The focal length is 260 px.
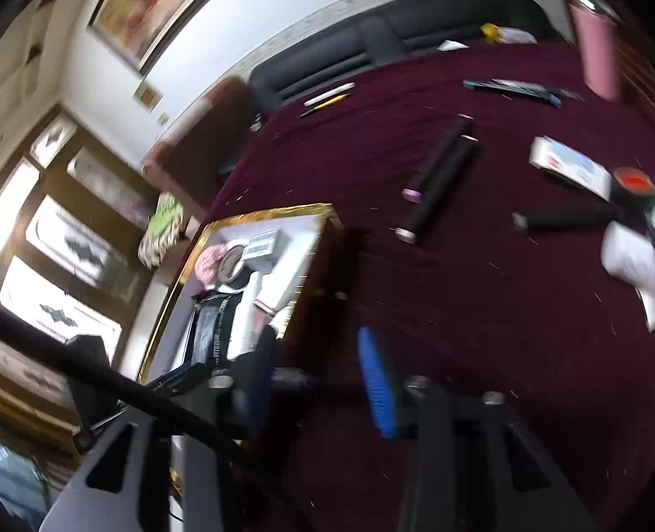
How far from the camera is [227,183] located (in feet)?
1.708

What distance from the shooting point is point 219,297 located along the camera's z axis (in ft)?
0.855

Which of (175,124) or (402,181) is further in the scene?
(175,124)

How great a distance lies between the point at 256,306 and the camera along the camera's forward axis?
228 millimetres

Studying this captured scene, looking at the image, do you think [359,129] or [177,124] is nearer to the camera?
[359,129]

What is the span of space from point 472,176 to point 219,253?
0.303m

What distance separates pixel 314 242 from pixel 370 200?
0.274ft

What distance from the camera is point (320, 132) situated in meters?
0.414

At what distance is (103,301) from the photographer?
2142 mm

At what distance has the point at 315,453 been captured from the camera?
158 mm

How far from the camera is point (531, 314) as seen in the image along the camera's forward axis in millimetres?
134

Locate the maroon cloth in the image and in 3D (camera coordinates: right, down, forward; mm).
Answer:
(479, 306), at (104, 27, 157)

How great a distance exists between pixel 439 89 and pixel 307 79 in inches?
45.09

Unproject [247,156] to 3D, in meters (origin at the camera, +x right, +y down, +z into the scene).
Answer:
(-0.181, -0.249, 0.545)

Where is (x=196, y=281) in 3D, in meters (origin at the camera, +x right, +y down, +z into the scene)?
(-0.180, 0.021, 0.333)

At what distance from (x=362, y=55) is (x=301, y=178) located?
111.3 cm

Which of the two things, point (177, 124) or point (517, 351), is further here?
point (177, 124)

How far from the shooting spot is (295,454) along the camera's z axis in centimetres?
16.4
